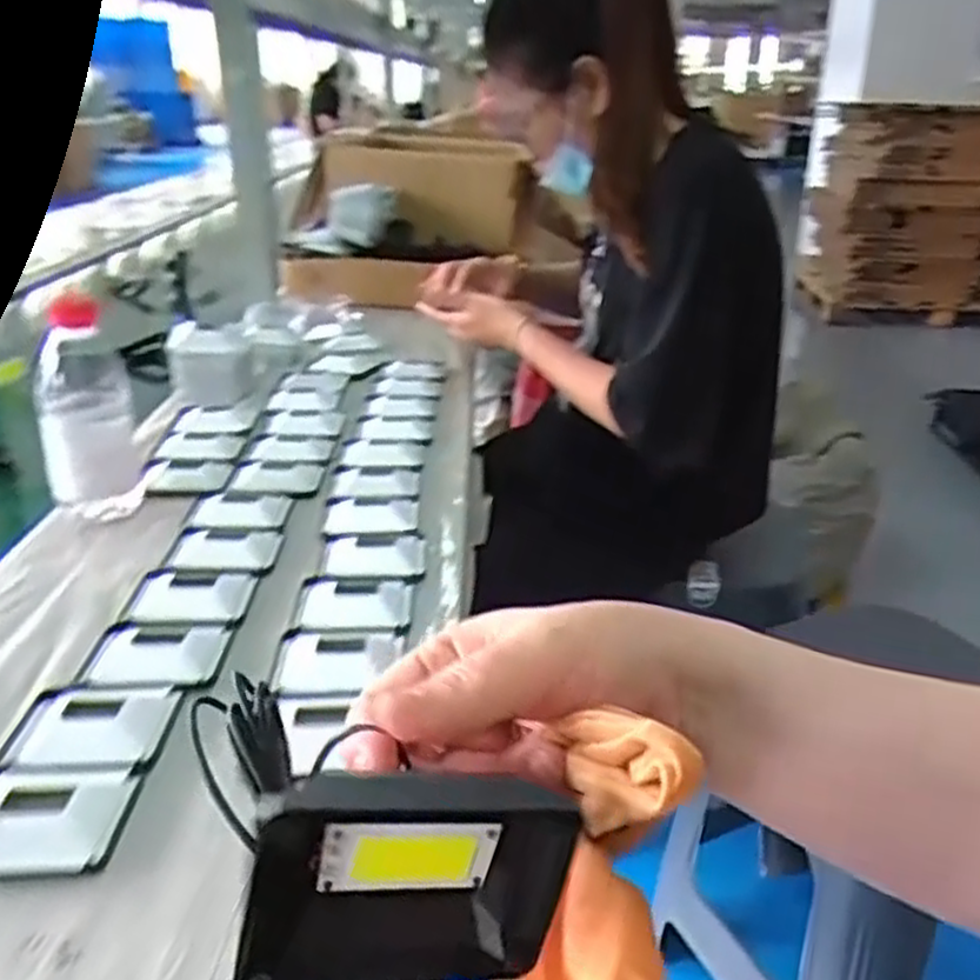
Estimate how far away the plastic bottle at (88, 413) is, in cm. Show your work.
Edges: (67, 290), (98, 509)
True span ~ 17.2 cm
Span in the image = sqrt((98 - 67)**2 + (509 - 290)**2) = 221 px
Focal length ~ 870 px
Depth = focal length * true span / span in the image = 870 * 17.2 / 221 = 67.7 cm
